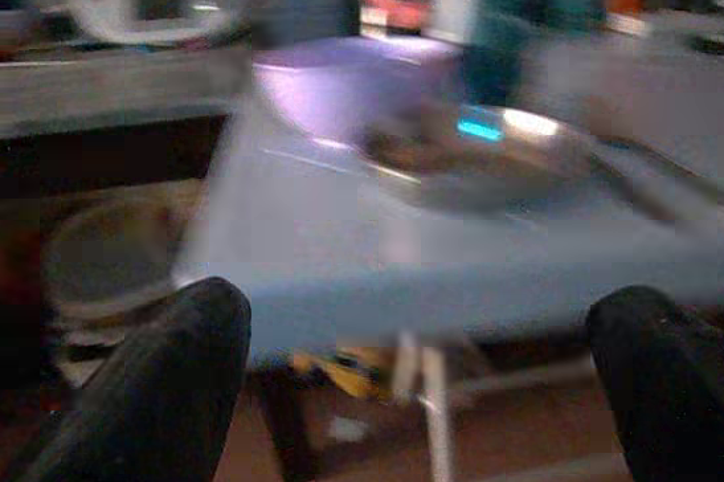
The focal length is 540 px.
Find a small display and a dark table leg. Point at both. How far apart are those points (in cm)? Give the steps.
Small display: pixel (156, 5), depth ≈ 91.0 cm
Dark table leg: pixel (279, 385), depth ≈ 86.8 cm
Gap in the image plane ≈ 67.1 cm
Depth gap = 91.0 - 86.8 = 4.2 cm
Straight-line distance = √(gap in the image plane² + depth gap²) = √(67.1² + 4.2²) = 67.2 cm
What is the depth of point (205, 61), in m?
0.88
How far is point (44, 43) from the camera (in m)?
1.02
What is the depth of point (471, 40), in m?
0.42
